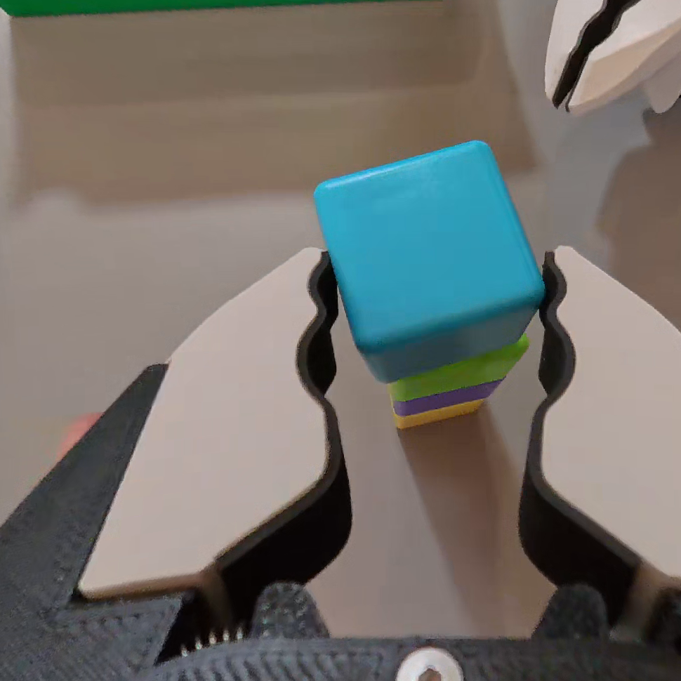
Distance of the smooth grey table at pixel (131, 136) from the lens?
The smooth grey table at pixel (131, 136) sits about 338 mm away.

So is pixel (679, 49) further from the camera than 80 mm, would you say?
Yes

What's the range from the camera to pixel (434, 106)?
Close to 327 mm.

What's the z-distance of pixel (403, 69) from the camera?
Maybe 336 mm.

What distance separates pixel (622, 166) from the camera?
That's 304 mm.

